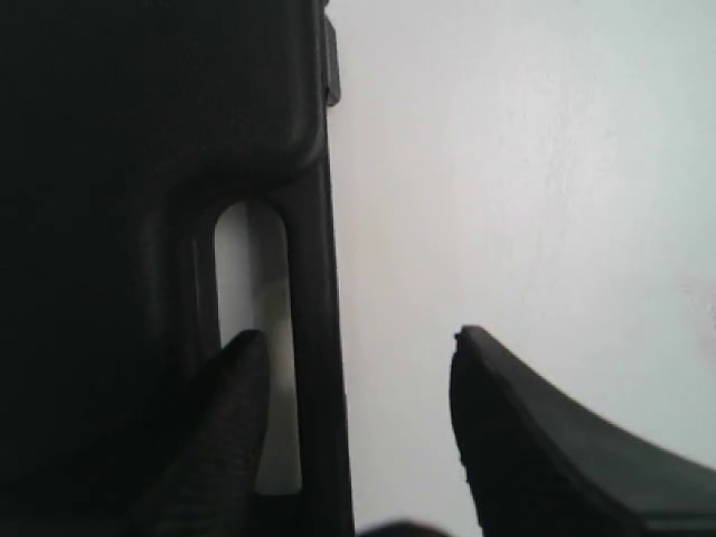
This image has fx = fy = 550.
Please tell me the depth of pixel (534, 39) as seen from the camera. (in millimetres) 190 mm.
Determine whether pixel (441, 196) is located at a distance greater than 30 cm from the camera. Nope.
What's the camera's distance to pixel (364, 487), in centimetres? 19.0 cm.
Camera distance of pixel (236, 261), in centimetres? 18.6 cm.
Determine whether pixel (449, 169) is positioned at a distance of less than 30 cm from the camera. Yep.
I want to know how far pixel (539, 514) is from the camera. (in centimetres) 7.2 cm.
